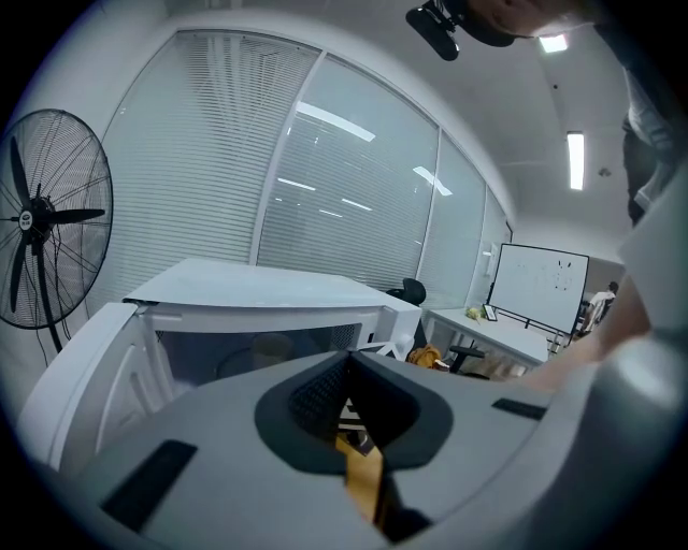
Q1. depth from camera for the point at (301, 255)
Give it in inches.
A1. 30.7in

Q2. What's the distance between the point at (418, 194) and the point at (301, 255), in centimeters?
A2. 91.8cm

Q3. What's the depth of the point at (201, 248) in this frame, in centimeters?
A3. 57.0cm

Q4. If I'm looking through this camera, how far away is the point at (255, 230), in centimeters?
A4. 66.0cm

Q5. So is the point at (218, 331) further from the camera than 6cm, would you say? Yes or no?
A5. yes

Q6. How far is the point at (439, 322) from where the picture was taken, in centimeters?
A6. 128.0cm

